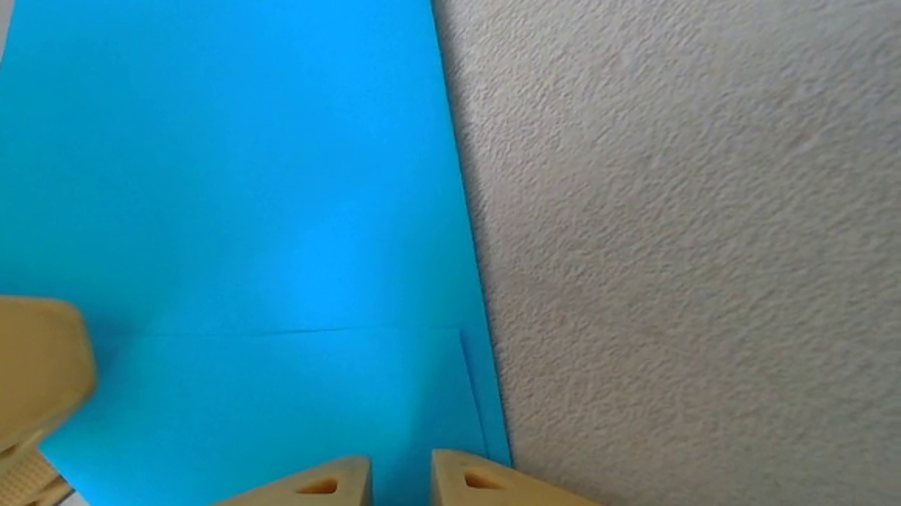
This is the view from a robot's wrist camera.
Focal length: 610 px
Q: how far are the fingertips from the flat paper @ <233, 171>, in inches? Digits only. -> 2.4
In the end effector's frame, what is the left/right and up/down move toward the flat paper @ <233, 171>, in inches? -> 1.2 left, 1.5 up
